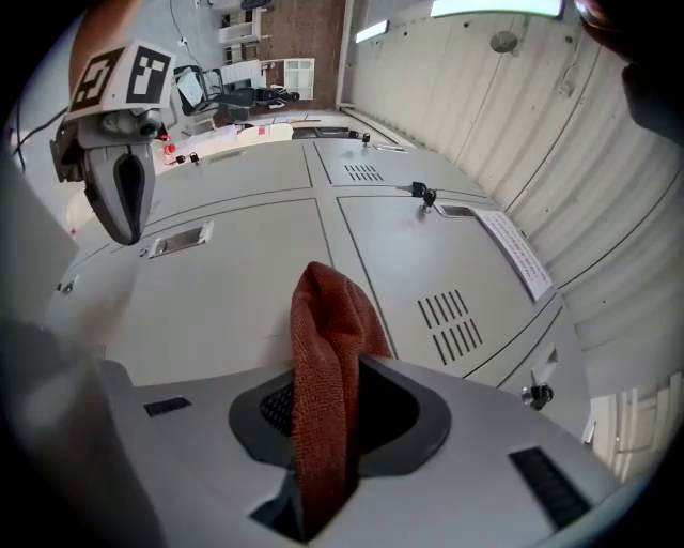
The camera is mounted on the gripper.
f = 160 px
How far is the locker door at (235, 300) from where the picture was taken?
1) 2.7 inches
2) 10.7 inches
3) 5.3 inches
3
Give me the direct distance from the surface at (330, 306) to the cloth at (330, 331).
0.7 inches
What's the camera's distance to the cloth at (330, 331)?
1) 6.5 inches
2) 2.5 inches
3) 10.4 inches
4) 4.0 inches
4
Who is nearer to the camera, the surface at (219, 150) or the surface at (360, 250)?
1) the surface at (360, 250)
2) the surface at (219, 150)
1
